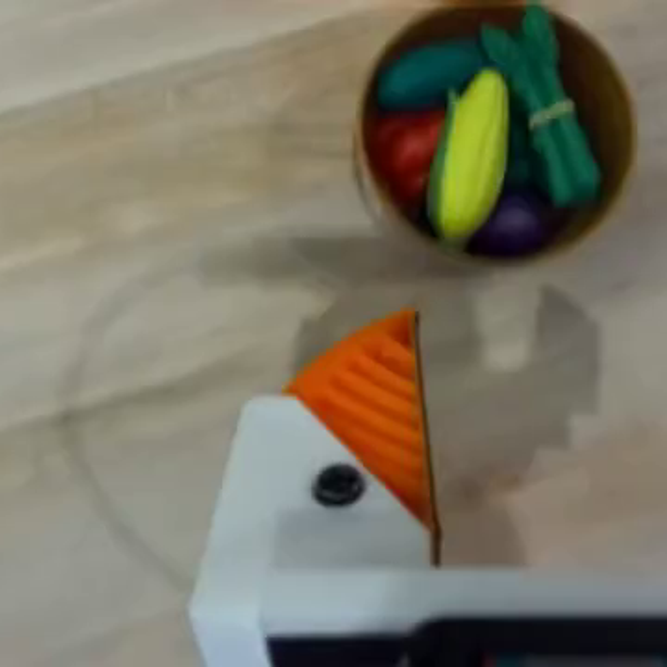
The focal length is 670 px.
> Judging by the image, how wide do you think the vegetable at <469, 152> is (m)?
0.038 meters
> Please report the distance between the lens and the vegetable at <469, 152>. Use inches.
14.0 inches
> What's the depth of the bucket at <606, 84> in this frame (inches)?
14.9 inches
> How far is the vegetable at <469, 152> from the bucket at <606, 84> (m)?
0.094 meters
